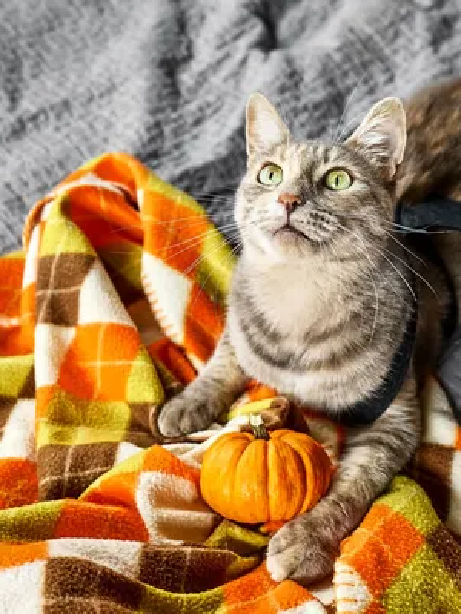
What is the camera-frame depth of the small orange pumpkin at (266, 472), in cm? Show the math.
Edges: (204, 451), (321, 498)
Real size parallel to the image plane ≈ 6.7 cm
Size in pixels = √((321 − 204)² + (498 − 451)²) = 126 px
Focal length ≈ 1230 px
Depth = focal length × real size ÷ size in pixels = 1230 × 6.7 ÷ 126 = 65.4 cm
